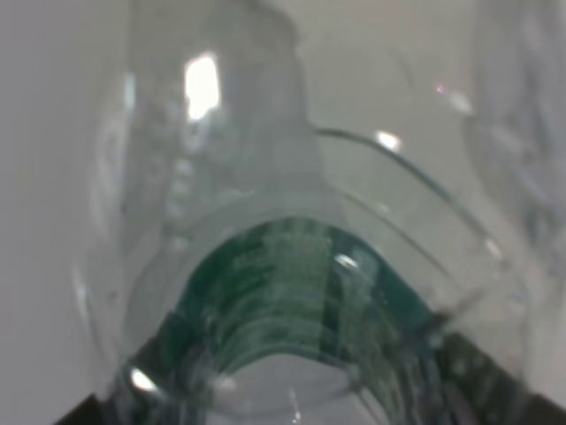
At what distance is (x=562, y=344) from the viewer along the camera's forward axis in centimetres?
33.5

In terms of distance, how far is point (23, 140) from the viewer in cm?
28.3

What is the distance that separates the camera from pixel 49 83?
0.28m

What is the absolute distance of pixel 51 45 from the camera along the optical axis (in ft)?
0.93

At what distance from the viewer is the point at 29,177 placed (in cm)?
28.4

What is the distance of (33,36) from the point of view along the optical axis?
28.4cm
